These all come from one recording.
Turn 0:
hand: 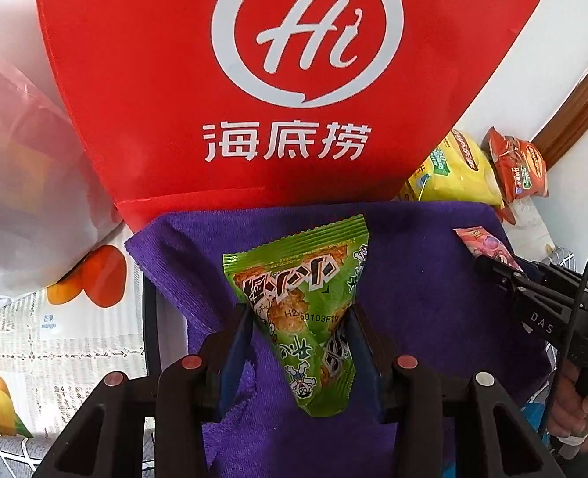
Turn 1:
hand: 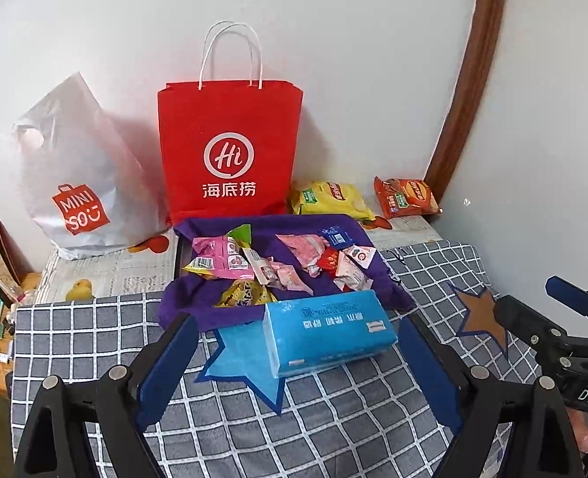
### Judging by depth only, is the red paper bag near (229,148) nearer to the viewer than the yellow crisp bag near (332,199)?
Yes

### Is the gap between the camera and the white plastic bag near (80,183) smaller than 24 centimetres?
No

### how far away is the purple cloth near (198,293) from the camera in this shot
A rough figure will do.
38 centimetres

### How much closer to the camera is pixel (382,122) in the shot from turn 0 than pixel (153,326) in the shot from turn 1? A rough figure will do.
19 centimetres

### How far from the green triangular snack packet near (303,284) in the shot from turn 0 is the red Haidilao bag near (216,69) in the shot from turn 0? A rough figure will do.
10 centimetres

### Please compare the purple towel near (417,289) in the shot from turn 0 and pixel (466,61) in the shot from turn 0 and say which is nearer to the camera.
Pixel (466,61) in the shot from turn 0

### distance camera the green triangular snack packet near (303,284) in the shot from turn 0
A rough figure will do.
10 centimetres

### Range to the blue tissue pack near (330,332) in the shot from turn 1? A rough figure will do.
31 centimetres

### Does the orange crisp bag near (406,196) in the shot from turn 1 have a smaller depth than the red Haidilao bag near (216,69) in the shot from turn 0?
No

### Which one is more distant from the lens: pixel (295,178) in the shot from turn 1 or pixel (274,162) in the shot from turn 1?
Pixel (295,178) in the shot from turn 1

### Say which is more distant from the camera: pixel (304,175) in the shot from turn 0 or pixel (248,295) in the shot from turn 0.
Pixel (304,175) in the shot from turn 0

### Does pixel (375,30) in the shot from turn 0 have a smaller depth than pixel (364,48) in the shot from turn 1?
Yes

